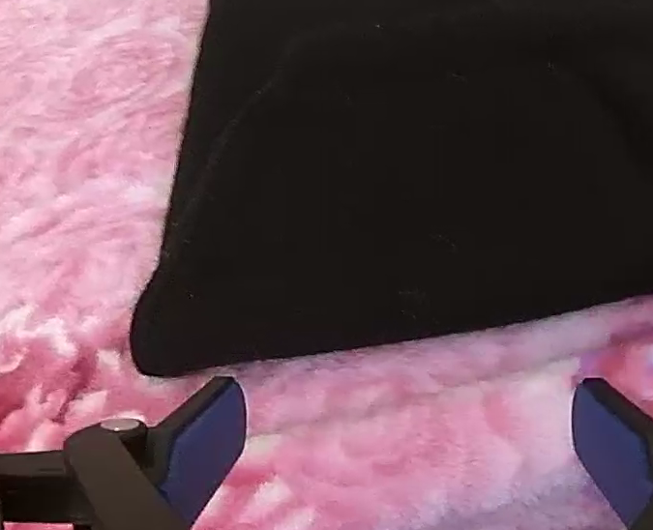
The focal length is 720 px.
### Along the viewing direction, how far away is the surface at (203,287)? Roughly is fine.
Looks like 28 cm.

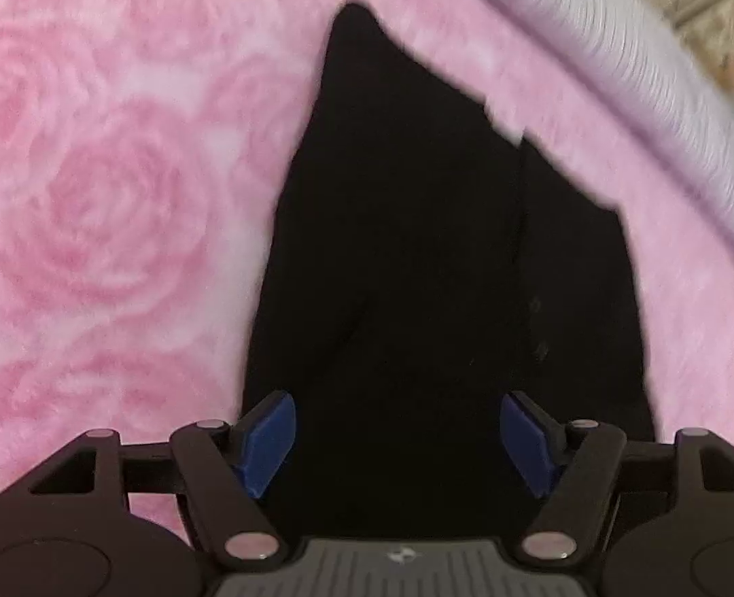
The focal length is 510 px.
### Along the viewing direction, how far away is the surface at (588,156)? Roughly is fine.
Looks like 62 cm.

